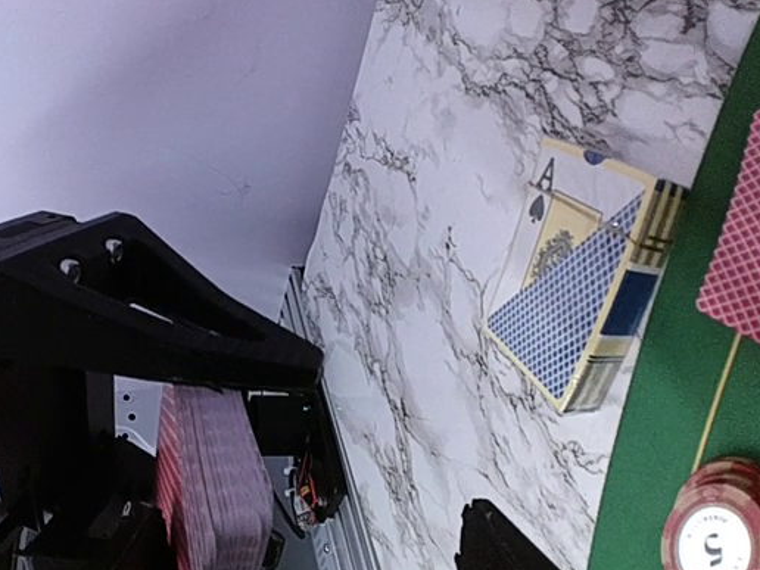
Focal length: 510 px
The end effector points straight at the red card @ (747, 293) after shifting 11.7 cm right and 3.8 cm up.
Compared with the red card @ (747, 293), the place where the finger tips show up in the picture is lower.
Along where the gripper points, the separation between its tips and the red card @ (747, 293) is 2.8 cm.
